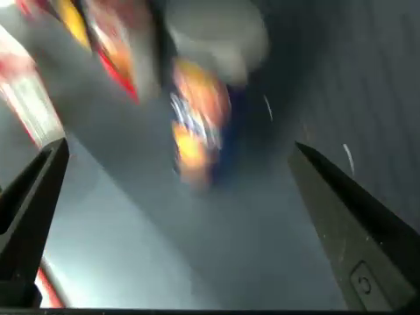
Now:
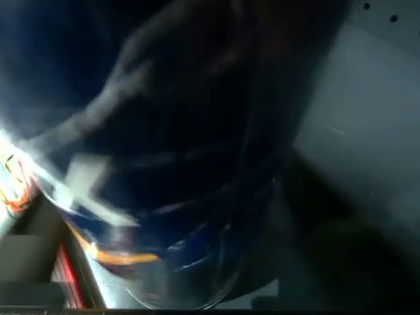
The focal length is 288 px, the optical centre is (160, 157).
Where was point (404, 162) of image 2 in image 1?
[231, 216]
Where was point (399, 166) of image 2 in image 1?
[228, 219]
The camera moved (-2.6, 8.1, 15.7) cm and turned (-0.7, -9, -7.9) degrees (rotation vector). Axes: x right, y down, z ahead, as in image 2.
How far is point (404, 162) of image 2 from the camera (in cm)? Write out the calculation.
Match in image 1: (231, 216)
Lens distortion: small
Without the rotation = (231, 216) rotated by (0.7, 9, 7.9) degrees = (272, 228)
Shift in x = 272 - 404 = -132 px
Pixels from centre = 272 - 160 = 112 px
Depth = (focal length × move right - pixels from centre × move ahead) / shift = (288 × (-2.6) - 112 × 15.7) / (-132) = (-748.8 - 1758.4) / (-132) = -2507.2 / (-132) = 19.0 cm
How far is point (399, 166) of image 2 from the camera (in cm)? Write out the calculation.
Match in image 1: (228, 219)
Lens distortion: small
Without the rotation = (228, 219) rotated by (0.7, 9, 7.9) degrees = (268, 231)
Shift in x = 268 - 399 = -131 px
Pixels from centre = 268 - 160 = 108 px
Depth = (focal length × move right - pixels from centre × move ahead) / shift = (288 × (-2.6) - 108 × 15.7) / (-131) = (-748.8 - 1695.6) / (-131) = -2444.4 / (-131) = 18.7 cm
